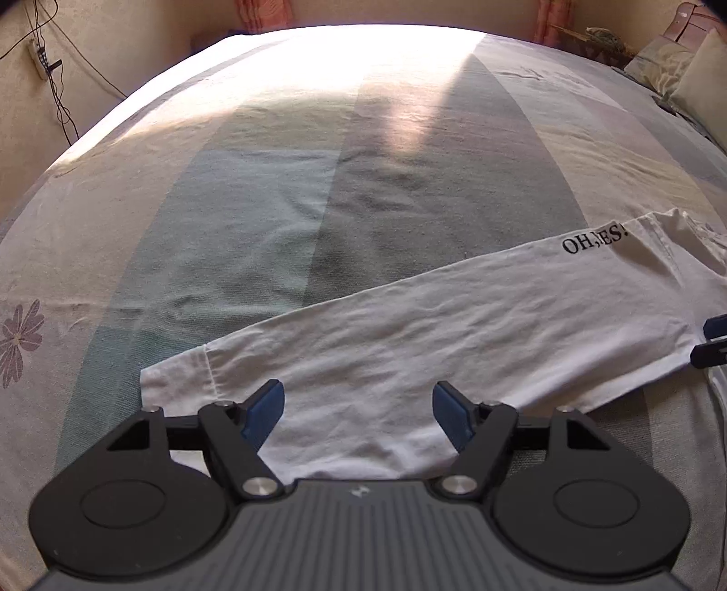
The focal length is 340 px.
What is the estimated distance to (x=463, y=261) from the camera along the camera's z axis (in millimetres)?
232

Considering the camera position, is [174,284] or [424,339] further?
[174,284]

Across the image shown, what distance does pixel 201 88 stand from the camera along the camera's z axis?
521 millimetres

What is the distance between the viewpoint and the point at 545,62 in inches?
26.57

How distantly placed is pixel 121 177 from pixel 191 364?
0.33 m

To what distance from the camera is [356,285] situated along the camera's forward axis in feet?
0.74

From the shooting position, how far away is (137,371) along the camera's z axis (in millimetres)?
191

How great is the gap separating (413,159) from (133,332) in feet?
0.96

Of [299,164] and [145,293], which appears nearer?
[145,293]

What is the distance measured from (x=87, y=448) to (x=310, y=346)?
18.0 centimetres

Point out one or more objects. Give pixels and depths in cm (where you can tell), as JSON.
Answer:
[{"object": "purple flower", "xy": [18, 341]}, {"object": "bed", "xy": [282, 191], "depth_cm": 28.6}]

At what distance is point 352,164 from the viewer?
30.6 cm

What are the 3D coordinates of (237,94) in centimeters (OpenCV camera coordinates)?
(-20.7, -35.5, 46.3)

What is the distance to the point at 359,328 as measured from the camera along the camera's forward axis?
0.20 metres

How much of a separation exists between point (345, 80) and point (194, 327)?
0.46 metres

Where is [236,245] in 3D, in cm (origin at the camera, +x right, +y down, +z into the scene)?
(-9.7, -4.7, 25.0)

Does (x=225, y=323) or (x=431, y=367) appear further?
(x=225, y=323)

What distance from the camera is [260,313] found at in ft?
0.70
